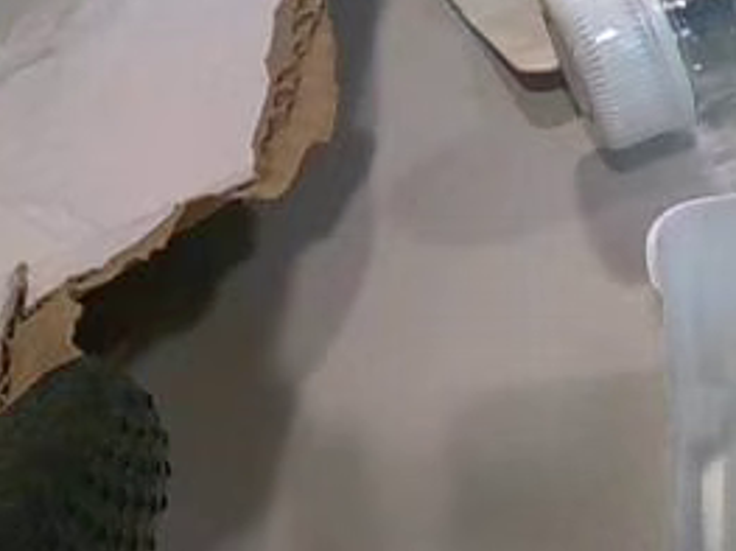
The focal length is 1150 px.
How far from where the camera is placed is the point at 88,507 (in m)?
0.08

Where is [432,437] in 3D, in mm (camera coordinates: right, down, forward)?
(10, 25, 172)

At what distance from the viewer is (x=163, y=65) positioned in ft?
0.72

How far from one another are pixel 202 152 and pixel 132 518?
11.9 cm

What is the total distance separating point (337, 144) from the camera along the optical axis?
0.23 m

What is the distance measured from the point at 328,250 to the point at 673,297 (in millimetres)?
79

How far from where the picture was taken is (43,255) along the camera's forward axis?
0.21 meters

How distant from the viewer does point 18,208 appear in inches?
8.97

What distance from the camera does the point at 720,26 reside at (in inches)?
6.88

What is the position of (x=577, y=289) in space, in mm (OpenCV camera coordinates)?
(34, 2, 180)

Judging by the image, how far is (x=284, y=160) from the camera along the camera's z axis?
0.20 metres

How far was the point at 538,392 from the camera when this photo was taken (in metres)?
0.17

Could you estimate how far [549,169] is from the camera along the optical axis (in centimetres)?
20.1

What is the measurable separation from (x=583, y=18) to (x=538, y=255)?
1.59 inches

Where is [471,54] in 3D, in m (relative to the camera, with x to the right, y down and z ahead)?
(0.021, -0.045, 0.233)

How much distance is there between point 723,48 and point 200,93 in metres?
0.09
